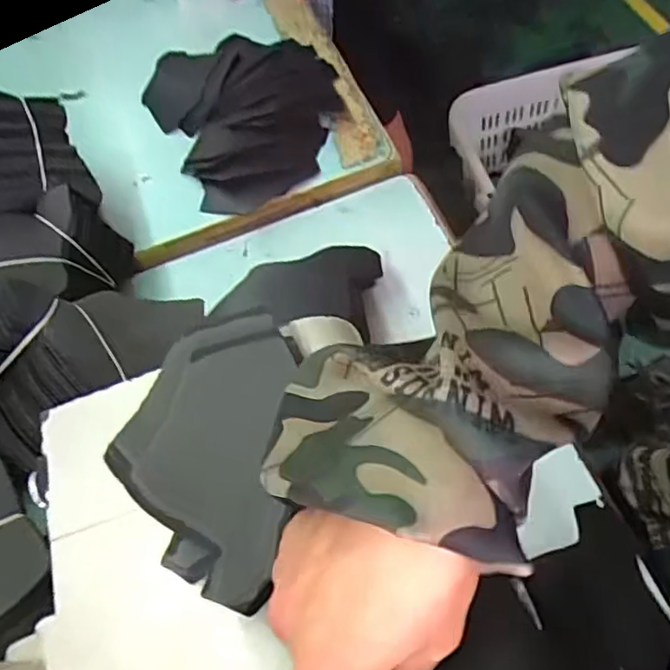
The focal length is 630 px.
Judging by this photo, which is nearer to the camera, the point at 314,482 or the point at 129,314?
the point at 314,482

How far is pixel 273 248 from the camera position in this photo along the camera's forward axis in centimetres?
64.5

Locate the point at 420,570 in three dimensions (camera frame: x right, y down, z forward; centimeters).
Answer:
(3.0, 8.2, 22.0)

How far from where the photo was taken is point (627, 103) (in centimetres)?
25.4

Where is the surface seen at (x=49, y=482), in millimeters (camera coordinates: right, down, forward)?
(-179, 93, 397)

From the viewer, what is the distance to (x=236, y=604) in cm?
31.6

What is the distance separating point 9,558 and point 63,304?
0.18m

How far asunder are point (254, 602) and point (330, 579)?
0.352 ft

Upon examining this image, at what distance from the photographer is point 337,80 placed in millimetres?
726

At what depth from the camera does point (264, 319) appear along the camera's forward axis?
39.4cm

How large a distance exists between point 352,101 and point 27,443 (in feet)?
1.60

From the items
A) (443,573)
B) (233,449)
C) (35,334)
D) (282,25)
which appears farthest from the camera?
(282,25)

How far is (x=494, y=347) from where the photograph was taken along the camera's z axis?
22.6 cm

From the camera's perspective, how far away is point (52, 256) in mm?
540

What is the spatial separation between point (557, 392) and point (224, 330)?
0.23 metres

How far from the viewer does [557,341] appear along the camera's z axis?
0.761ft

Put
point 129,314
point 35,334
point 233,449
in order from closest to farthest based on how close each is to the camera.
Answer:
point 233,449, point 35,334, point 129,314

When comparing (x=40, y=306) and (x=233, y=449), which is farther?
(x=40, y=306)

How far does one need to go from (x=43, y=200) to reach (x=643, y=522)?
1.933 feet

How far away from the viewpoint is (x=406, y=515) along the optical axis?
201 millimetres

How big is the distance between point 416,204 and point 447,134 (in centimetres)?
79.0

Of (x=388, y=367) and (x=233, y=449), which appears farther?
(x=233, y=449)

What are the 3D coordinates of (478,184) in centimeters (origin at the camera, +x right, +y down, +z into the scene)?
(27.4, -28.7, 120.4)
